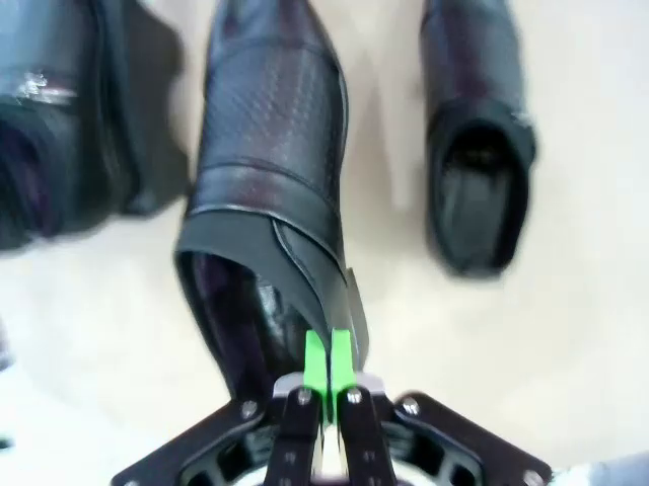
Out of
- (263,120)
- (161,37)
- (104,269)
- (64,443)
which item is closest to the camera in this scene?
(263,120)

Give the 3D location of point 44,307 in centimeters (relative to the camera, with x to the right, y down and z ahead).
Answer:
(-43.5, 9.1, 45.1)

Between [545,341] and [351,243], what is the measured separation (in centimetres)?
22.2

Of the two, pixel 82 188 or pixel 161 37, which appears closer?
pixel 82 188

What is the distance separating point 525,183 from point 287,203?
0.524 feet

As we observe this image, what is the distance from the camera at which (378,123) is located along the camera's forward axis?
0.974 feet

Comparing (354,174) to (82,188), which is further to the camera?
(354,174)

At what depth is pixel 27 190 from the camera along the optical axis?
209mm

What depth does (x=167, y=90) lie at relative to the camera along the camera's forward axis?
29.5 cm

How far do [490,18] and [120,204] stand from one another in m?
0.332

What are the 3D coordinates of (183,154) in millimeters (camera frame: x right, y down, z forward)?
(-136, -92, 332)

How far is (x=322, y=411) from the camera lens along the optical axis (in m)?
0.105

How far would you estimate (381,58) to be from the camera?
28.1cm

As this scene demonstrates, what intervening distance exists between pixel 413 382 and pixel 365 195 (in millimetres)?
196

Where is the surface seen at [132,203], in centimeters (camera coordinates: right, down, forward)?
(-16.6, -4.0, 28.9)

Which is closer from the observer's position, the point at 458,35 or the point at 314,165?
the point at 314,165

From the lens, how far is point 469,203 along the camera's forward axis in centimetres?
22.7

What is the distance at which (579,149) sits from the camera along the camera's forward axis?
263 millimetres

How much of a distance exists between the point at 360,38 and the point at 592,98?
8.57 inches

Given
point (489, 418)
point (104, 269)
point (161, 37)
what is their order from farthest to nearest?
1. point (104, 269)
2. point (489, 418)
3. point (161, 37)

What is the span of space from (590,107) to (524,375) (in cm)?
27.2

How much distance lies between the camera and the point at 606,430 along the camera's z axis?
324 millimetres

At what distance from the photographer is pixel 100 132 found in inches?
9.24
